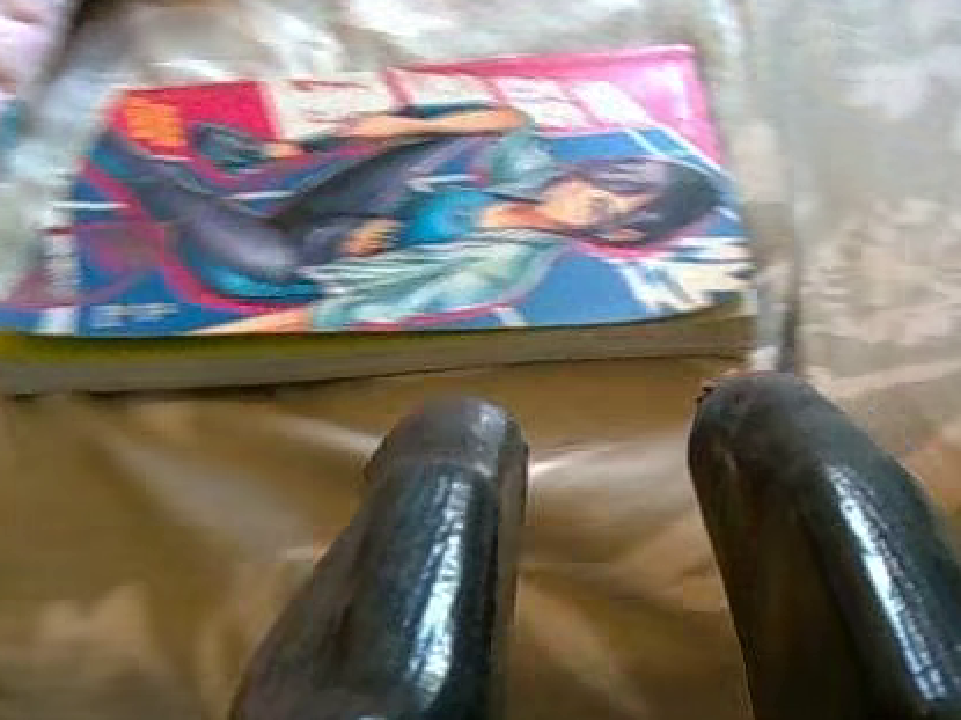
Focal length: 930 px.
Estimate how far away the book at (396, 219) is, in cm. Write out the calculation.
True span ~ 20.8 cm
Endpoints: (38, 243), (736, 197)
Apparent span = sqrt((736 - 38)**2 + (243 - 197)**2) = 700 px
Distance from the camera = focal length * true span / apparent span = 930 * 20.8 / 700 = 27.6 cm
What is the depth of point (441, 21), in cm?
37.6
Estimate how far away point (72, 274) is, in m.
0.264
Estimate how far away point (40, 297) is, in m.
0.255
